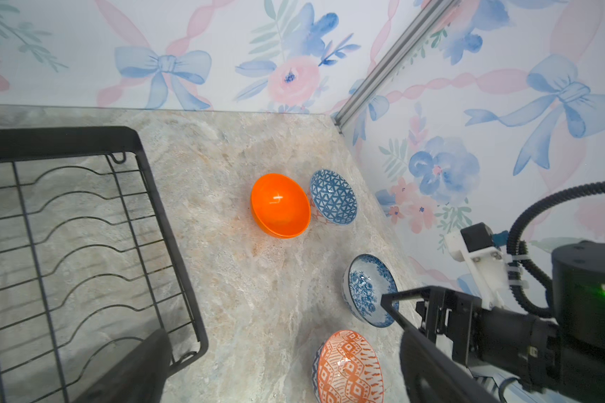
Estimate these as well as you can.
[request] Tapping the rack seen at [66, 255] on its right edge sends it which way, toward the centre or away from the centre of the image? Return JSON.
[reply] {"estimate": "away from the centre"}
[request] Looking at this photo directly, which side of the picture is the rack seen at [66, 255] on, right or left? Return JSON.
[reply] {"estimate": "left"}
